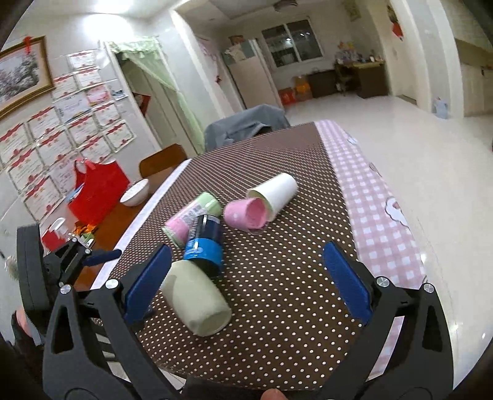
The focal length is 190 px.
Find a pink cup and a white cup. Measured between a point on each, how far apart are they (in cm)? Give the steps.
Pink cup: pixel (245, 214), depth ≈ 32.4 cm
White cup: pixel (187, 289), depth ≈ 22.5 cm
Offset across the image ≈ 12.3 cm
Depth offset = 32.4 - 22.5 = 9.9 cm
Straight-line distance = √(offset across the image² + depth offset²) = √(12.3² + 9.9²) = 15.8 cm
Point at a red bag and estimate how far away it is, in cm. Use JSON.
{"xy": [105, 182], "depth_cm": 89.0}
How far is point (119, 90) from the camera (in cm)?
124.5
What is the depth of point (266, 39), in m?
3.682
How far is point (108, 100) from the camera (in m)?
1.135
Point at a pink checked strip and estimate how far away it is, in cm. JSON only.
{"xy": [387, 249], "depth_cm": 21.2}
